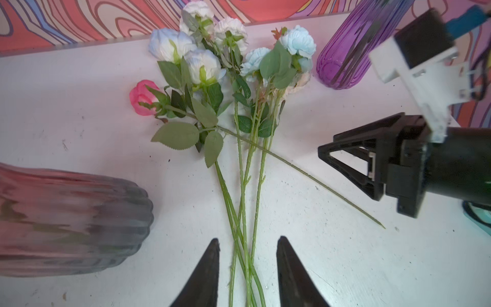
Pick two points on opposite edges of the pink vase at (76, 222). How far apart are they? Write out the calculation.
Real size ~ 8.8 cm
Endpoints: (76, 173), (76, 273)
Size in the image = 273 - 173 = 100 px
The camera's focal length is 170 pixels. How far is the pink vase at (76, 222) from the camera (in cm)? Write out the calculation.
Distance from the camera = focal length * real size / size in the image = 170 * 8.8 / 100 = 15.0 cm
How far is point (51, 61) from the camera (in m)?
0.333
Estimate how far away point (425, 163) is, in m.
0.139
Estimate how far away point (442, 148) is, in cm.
13.9
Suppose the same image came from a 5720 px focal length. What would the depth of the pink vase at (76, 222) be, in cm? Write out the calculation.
Distance from the camera = focal length * real size / size in the image = 5720 * 8.8 / 100 = 503.4 cm
